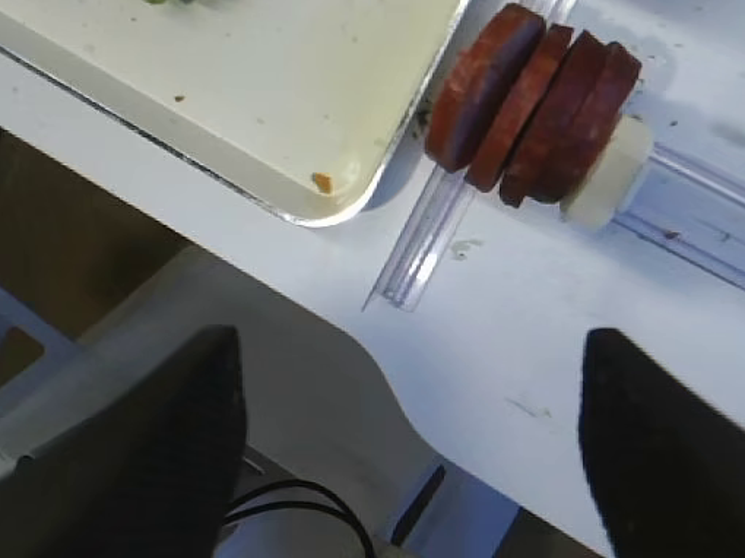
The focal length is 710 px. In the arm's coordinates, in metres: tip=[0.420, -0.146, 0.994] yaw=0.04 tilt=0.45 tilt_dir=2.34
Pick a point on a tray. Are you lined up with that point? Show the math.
Tray: at (281, 82)
Spot straight below the gripper: (542, 244)
Error right in the picture: about -0.113 m
Error up in the picture: about 0.068 m
Picture right, in the arm's axes = (cos(yaw), sin(yaw)) = (cos(0.04), sin(0.04)) = (0.999, 0.040)
Picture up, in the arm's axes = (-sin(yaw), cos(yaw)) = (-0.040, 0.999)
Move = error right * picture right + error up * picture up = -0.113 * (0.999, 0.040) + 0.068 * (-0.040, 0.999) = (-0.116, 0.063) m
Target = tip + move = (0.420, -0.146) + (-0.116, 0.063) = (0.304, -0.083) m
Length of the move = sqrt((-0.116)^2 + 0.063^2) = 0.132 m
Lined up (within 0.02 m)? 0.132 >= 0.02, so no
